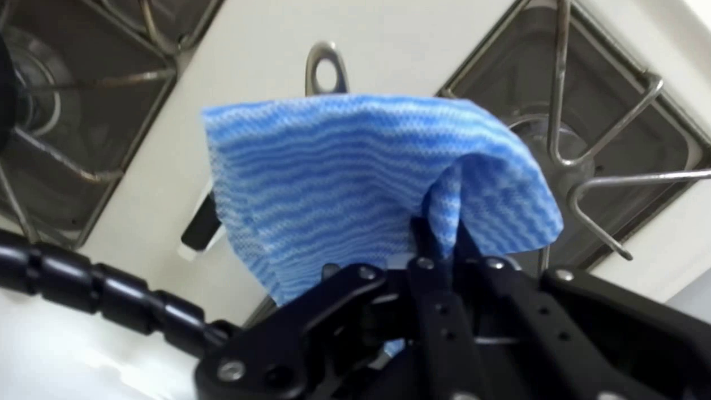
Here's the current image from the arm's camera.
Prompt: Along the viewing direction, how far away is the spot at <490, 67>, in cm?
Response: Looks like 32.7 centimetres.

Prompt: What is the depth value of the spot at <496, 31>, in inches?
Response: It's 12.3 inches away.

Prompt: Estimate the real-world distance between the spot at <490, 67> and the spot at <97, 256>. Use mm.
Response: About 395 millimetres.

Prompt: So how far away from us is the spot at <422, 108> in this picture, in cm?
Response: 13.4 centimetres or so.

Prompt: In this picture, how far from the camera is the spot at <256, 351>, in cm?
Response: Somewhere near 8.9 centimetres.

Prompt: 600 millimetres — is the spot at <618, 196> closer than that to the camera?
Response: Yes.

